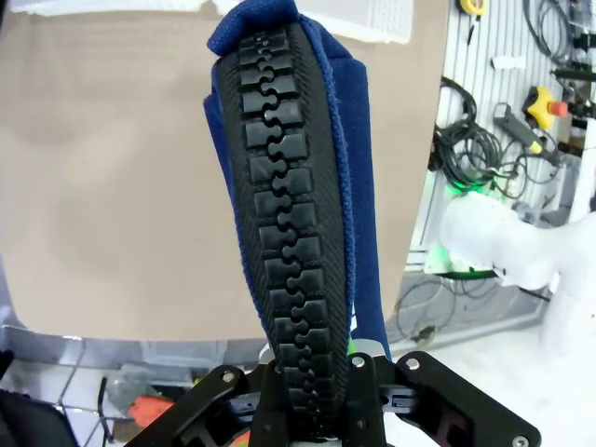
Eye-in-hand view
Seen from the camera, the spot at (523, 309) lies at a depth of 218.3 cm.
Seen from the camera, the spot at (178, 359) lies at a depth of 146.4 cm.
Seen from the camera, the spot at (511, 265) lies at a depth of 51.1 cm.
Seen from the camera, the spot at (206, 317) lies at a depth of 44.3 cm.
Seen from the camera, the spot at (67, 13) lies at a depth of 25.8 cm.
